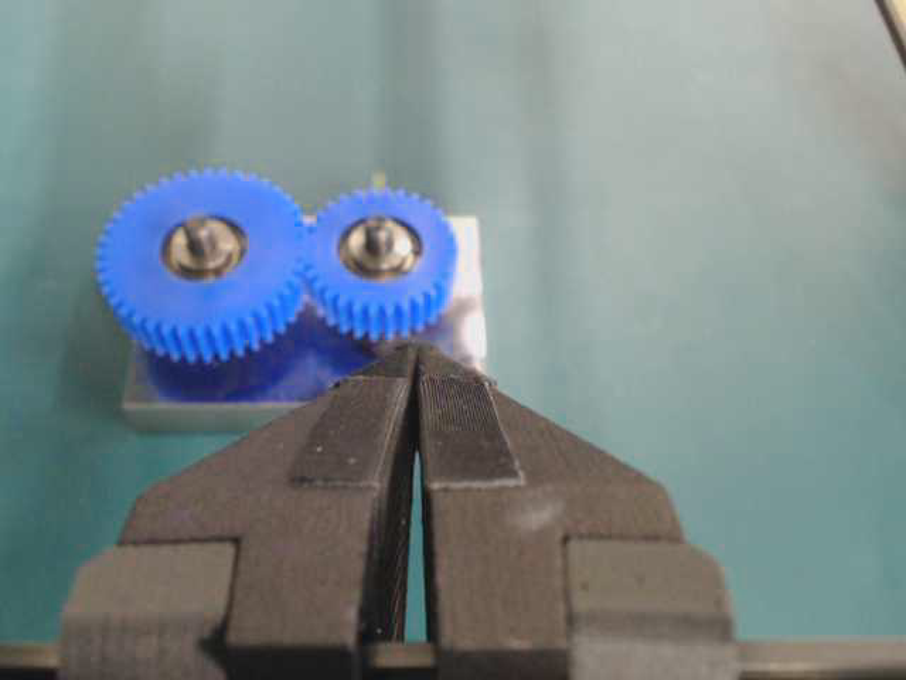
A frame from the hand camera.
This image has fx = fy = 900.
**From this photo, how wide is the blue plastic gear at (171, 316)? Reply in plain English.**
Edge to edge, the blue plastic gear at (171, 316) spans 8.0 cm.

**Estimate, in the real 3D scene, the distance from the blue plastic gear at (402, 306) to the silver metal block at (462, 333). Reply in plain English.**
A straight line from the blue plastic gear at (402, 306) to the silver metal block at (462, 333) would be 5.8 cm long.

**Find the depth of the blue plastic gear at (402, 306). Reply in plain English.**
Looking through the camera, the blue plastic gear at (402, 306) is about 34.7 cm away.

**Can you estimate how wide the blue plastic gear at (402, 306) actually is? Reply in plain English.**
To grasp the blue plastic gear at (402, 306), the gripper must open about 6.0 cm.

